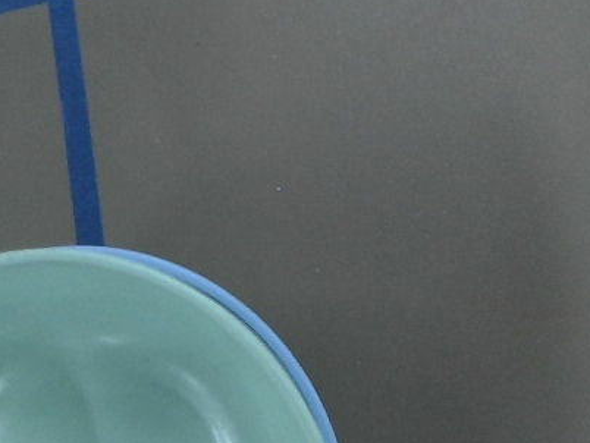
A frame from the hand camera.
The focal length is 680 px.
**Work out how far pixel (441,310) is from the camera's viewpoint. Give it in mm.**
around 222 mm

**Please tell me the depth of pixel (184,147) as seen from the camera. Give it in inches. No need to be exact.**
around 9 in

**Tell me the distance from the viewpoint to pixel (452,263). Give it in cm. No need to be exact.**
around 22 cm

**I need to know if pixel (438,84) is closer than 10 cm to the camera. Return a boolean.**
false

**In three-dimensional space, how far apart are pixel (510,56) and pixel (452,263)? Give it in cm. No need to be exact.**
around 7 cm

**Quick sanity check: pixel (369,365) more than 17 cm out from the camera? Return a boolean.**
true

